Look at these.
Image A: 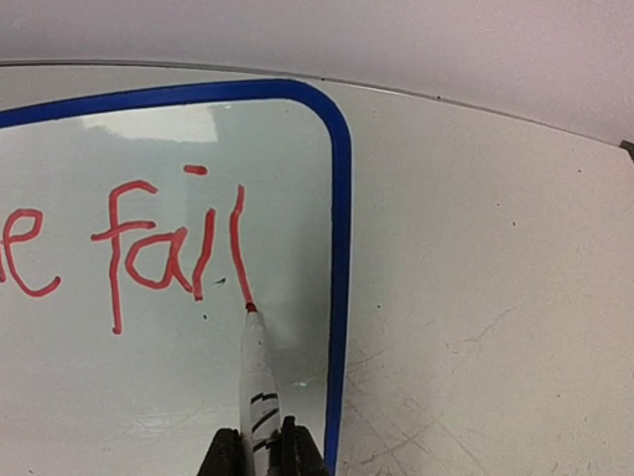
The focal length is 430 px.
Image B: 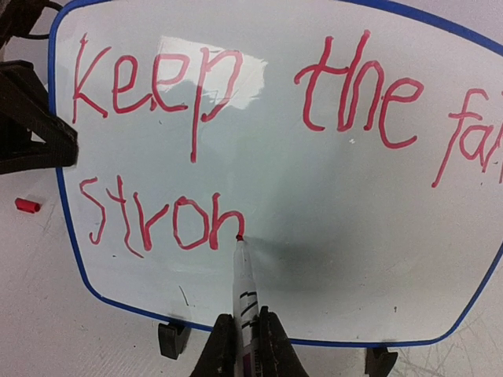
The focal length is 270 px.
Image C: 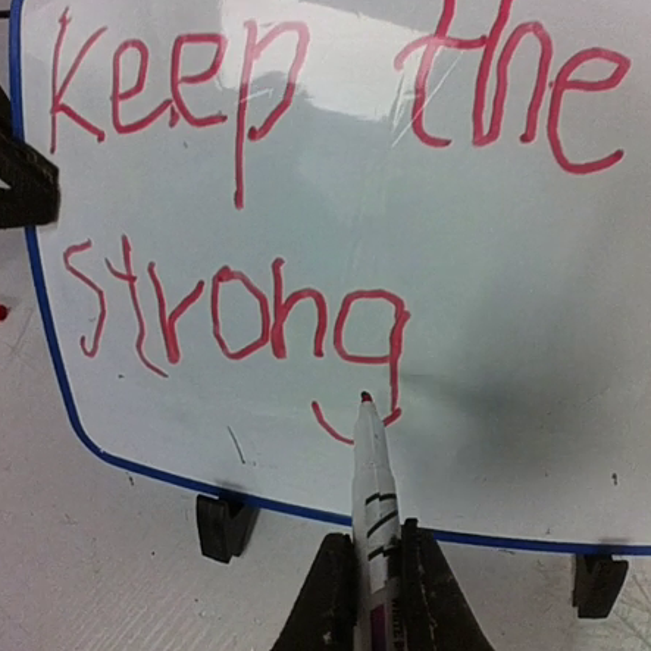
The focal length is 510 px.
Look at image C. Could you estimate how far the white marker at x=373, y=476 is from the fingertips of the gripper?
around 1.9 cm

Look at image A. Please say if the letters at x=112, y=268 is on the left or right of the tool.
left

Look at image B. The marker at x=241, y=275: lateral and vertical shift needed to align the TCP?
left by 0.4 cm and up by 0.3 cm

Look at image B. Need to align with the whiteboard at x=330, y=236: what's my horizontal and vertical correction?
right by 4.2 cm and up by 0.8 cm

